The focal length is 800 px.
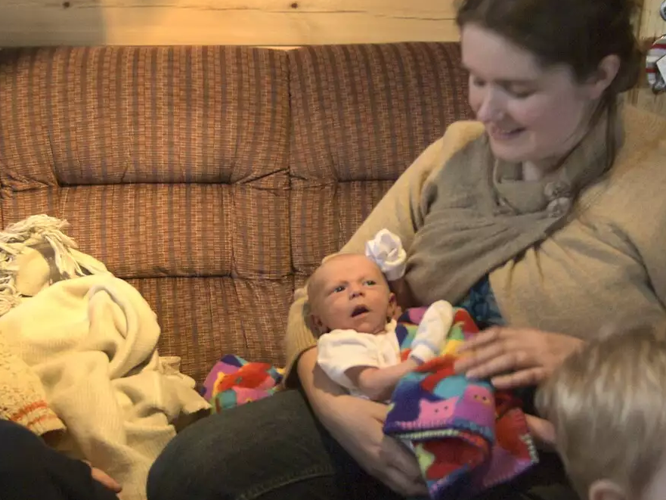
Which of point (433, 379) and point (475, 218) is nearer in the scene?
point (433, 379)

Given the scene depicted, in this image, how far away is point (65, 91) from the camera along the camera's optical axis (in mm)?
1826

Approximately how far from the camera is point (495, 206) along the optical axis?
129cm

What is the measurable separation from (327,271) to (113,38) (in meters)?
1.04

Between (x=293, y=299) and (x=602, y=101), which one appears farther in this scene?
(x=293, y=299)

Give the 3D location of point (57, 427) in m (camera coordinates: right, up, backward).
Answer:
(-0.44, -0.28, -1.27)

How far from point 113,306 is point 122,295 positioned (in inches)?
1.2

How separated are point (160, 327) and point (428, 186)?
28.0 inches

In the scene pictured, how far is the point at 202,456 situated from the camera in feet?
3.97

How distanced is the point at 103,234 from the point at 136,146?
0.21 m

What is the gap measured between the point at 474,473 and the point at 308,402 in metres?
0.35

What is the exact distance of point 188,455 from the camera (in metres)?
1.22

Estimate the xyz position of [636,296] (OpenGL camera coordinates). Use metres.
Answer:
(0.43, -0.07, -1.13)

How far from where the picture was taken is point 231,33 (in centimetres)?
206

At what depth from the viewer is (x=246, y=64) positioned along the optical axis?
1.91 m

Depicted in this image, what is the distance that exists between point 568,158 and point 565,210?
0.08 meters

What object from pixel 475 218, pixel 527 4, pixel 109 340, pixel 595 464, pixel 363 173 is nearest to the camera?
pixel 595 464

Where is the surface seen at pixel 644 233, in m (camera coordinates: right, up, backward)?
(0.44, 0.02, -1.12)

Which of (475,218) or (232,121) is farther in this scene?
(232,121)

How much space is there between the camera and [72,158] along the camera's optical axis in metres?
1.82

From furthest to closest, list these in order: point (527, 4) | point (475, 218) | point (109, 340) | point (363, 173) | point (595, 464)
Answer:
point (363, 173) > point (109, 340) > point (475, 218) > point (527, 4) > point (595, 464)

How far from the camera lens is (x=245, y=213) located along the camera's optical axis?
1.84m

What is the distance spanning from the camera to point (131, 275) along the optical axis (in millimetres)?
1826
